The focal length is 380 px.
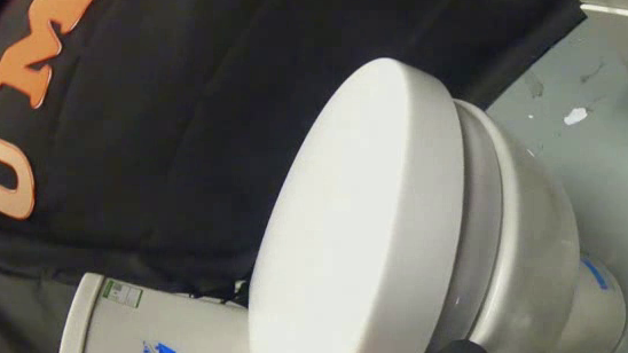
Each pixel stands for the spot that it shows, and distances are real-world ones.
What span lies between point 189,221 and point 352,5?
83.1 cm

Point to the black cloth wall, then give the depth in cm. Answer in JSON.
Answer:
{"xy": [252, 37], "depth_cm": 84.2}

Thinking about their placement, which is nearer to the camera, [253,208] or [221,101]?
[221,101]

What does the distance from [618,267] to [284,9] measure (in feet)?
2.930

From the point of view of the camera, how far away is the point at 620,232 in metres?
0.401

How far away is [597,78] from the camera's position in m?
0.553

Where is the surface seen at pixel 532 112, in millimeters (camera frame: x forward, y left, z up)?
(664, -426, 165)

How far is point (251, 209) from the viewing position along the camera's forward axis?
116.9 centimetres

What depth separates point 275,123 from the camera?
99.7 cm

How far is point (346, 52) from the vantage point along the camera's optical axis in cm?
89.1

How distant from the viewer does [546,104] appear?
0.642 metres

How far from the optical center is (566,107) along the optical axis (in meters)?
0.595

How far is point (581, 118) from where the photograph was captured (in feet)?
1.796

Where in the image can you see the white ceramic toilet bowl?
(534, 268)

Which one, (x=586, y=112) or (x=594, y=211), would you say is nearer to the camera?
(x=594, y=211)

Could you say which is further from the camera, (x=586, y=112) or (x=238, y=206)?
(x=238, y=206)

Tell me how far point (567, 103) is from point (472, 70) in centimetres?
38.4

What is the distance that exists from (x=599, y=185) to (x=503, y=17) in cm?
62.5

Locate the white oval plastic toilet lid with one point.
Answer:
(361, 244)

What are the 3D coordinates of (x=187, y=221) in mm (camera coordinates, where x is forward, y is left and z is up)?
(1160, 420, -139)
